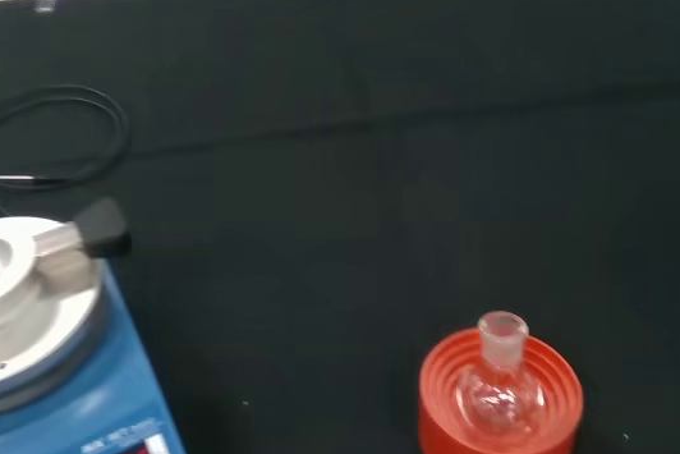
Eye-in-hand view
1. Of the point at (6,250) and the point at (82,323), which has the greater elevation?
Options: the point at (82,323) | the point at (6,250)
the point at (6,250)
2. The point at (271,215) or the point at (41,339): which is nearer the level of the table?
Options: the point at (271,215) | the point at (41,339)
the point at (271,215)
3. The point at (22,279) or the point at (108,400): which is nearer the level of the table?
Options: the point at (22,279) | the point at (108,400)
the point at (108,400)
